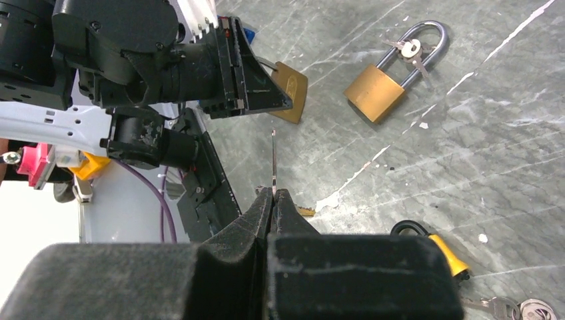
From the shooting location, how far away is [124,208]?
67.0 centimetres

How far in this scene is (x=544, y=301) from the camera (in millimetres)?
206

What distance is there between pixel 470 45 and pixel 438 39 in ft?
0.105

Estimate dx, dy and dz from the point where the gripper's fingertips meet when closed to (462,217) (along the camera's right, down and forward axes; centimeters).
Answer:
(15.7, 3.2, 9.9)

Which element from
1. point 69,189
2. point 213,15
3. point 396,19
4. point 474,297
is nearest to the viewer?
point 474,297

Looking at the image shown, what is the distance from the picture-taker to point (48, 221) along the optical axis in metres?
1.616

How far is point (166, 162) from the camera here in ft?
1.557

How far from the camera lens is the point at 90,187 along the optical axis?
0.816 meters

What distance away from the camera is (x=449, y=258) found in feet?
0.741

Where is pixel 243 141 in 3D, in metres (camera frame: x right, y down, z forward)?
(-0.069, -0.027, 0.453)

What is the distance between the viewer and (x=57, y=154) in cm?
71.7

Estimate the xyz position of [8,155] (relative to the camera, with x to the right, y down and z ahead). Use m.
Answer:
(-1.097, -0.014, 1.124)

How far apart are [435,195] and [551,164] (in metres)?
0.085

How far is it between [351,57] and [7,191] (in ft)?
7.039

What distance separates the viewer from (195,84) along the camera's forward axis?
11.04 inches

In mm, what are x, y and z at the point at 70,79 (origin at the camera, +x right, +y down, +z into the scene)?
(-173, -63, 228)

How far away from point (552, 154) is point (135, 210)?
2.256 ft

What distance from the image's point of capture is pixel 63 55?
211 mm

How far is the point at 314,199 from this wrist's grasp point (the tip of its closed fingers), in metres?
0.203

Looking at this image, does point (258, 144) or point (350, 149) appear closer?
point (350, 149)

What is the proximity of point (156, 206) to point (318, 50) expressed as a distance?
42.9cm

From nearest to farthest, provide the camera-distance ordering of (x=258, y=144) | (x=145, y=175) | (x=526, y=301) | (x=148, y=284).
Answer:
(x=148, y=284) → (x=526, y=301) → (x=258, y=144) → (x=145, y=175)

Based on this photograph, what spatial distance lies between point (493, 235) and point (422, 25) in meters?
0.219

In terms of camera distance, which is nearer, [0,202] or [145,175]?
[145,175]

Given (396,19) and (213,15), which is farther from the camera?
(396,19)

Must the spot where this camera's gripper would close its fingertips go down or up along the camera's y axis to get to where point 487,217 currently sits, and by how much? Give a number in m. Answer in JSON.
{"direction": "down", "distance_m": 0.030}

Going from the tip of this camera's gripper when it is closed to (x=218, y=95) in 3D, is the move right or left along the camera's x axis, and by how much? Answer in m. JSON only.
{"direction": "left", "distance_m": 0.065}
